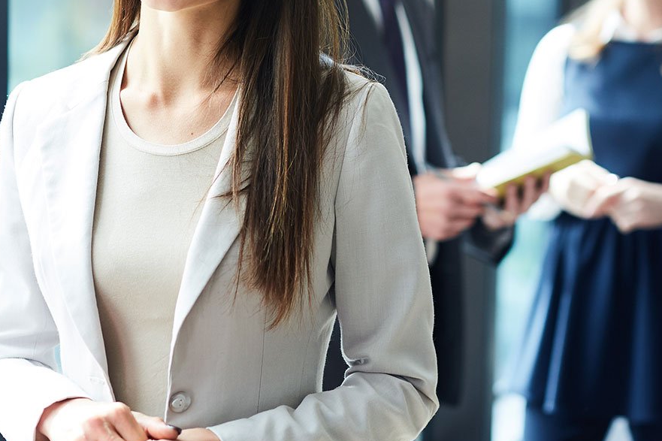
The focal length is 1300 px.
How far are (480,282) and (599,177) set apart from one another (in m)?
1.57

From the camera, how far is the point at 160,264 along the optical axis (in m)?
1.45

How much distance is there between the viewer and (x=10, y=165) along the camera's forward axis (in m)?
1.55

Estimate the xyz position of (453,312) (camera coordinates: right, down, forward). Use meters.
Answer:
(0.23, 0.17, 2.47)

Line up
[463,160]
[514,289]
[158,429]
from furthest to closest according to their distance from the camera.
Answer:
[514,289] → [463,160] → [158,429]

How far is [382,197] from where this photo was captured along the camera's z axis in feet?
4.89

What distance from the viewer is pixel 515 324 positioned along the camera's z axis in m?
5.45

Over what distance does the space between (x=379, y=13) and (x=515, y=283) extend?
3.14 m

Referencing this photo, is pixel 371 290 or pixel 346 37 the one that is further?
pixel 346 37

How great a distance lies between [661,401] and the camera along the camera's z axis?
112 inches

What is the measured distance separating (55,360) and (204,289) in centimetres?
82

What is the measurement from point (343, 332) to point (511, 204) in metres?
1.10

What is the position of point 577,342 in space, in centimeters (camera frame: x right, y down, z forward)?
(55, 27, 293)

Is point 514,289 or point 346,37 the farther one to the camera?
point 514,289

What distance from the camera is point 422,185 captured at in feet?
7.79

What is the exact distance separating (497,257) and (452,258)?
0.25 meters

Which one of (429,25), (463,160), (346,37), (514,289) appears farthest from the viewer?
(514,289)

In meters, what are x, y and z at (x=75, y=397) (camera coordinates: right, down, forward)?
(-0.28, 0.19, 1.45)

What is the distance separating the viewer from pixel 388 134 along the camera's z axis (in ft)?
4.99

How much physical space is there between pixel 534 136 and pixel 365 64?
0.88 meters

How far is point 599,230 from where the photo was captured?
2.97 metres

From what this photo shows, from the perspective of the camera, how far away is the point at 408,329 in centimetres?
151

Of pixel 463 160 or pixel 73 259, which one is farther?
pixel 463 160
